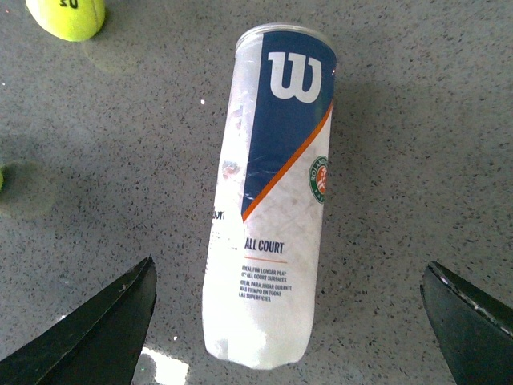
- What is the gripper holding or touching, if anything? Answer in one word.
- Nothing
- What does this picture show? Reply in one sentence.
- A white and blue can with an orange stripe and the words "ALL COURT" lies on a dark, speckled surface, with dark gripper fingers at the lower edges of the view.
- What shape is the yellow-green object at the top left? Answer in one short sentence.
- It looks round, like a ball.
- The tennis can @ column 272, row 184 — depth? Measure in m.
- Roughly 0.186 m
